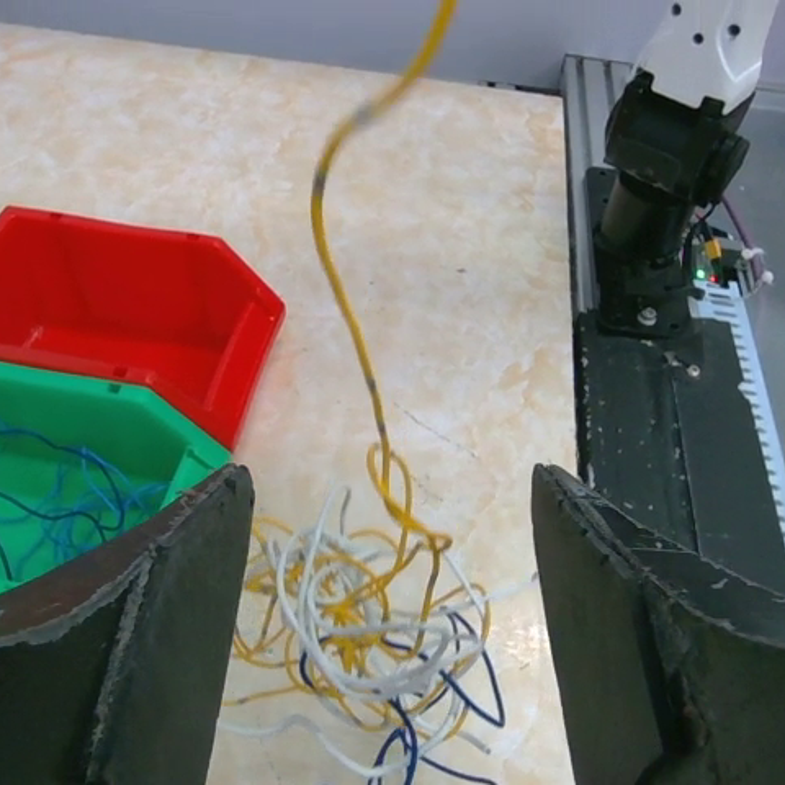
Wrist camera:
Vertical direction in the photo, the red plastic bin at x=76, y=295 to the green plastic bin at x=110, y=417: down.
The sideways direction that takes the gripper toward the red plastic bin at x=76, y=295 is left.
